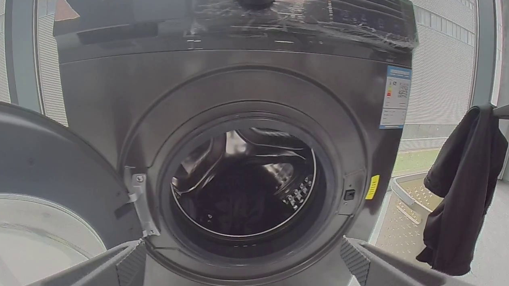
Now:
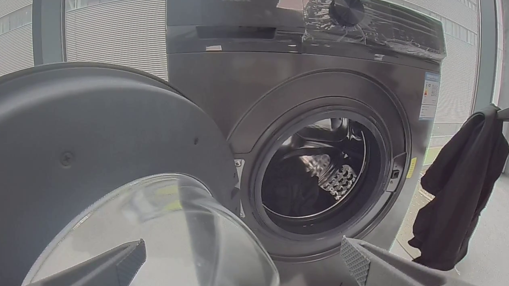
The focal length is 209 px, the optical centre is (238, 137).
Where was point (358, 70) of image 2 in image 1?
[279, 66]
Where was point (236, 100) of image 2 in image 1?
[126, 109]
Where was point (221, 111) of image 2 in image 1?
[113, 121]
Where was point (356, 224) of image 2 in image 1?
[307, 246]
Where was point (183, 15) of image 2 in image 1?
[69, 22]
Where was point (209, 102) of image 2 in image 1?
[100, 112]
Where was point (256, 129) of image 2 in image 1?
[155, 140]
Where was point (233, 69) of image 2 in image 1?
[119, 75]
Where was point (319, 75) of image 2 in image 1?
[223, 74]
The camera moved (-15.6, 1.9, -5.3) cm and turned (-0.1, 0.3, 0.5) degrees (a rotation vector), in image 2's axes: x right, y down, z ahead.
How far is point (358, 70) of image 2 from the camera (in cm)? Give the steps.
In image 1: (279, 66)
Lens distortion: too large to triangulate
Estimated depth ≈ 32.6 cm
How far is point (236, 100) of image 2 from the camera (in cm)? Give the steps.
In image 1: (126, 109)
Lens distortion: too large to triangulate
Estimated depth ≈ 32.5 cm
